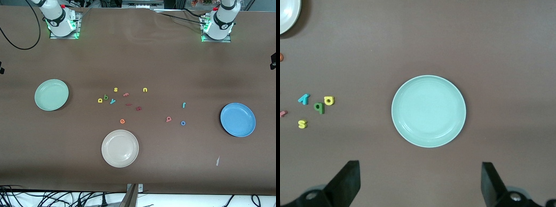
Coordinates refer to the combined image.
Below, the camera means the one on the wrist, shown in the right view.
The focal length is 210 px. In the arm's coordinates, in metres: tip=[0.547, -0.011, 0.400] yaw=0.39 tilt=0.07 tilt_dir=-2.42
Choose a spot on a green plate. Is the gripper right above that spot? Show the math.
Green plate: at (428, 111)
Going straight down, the gripper lands at: (440, 93)
Gap right in the image ≈ -0.033 m
Gap up in the image ≈ -0.051 m
Image right, in the arm's axes = (cos(yaw), sin(yaw)) = (cos(0.39), sin(0.39)) = (0.925, 0.380)
Image up, in the arm's axes = (-sin(yaw), cos(yaw)) = (-0.380, 0.925)
Move = gap right × image right + gap up × image up = -0.033 × (0.925, 0.380) + (-0.051) × (-0.380, 0.925) = (-0.011, -0.060) m
New position = tip + move = (0.547, -0.011) + (-0.011, -0.060) = (0.536, -0.071) m
Distance to move = √((-0.011)² + (-0.060)²) = 0.061 m
Lined up (within 0.02 m)? 0.061 ≥ 0.02, so no
